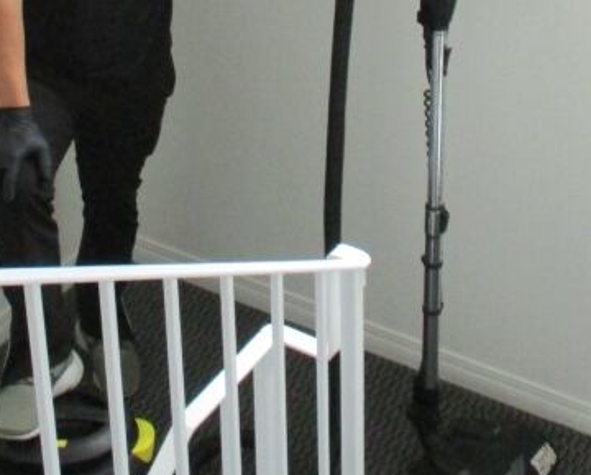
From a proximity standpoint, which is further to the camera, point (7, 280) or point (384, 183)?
point (384, 183)

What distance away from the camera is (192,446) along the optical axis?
2724 millimetres

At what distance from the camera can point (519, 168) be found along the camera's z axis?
8.72 ft

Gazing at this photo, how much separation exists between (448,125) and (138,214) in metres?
0.77

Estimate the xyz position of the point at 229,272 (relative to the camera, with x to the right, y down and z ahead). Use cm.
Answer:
(-7, 4, 150)

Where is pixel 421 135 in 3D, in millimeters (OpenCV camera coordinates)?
(250, -203, 2727)

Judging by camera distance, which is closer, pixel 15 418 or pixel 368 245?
pixel 15 418

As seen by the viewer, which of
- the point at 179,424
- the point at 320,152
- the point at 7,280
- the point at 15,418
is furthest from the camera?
the point at 320,152

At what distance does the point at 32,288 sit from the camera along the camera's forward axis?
1.36 m

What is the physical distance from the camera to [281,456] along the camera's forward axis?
6.18 feet

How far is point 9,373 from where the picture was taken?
256cm

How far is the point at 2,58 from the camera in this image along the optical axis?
2328 mm

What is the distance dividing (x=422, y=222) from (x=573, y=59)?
51 cm

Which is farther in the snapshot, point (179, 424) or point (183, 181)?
point (183, 181)

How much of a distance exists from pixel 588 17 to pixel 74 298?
1.19 m

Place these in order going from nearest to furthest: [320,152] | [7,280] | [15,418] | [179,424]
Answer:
1. [7,280]
2. [179,424]
3. [15,418]
4. [320,152]

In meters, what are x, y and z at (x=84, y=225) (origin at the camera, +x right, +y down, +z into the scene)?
(-0.45, -0.02, 2.88)

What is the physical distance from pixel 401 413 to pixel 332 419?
217mm

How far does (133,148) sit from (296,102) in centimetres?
38

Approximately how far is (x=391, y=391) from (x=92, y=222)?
2.45ft

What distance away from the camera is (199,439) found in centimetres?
274

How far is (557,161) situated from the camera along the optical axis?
8.55 feet

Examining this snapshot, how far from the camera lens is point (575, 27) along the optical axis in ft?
8.03
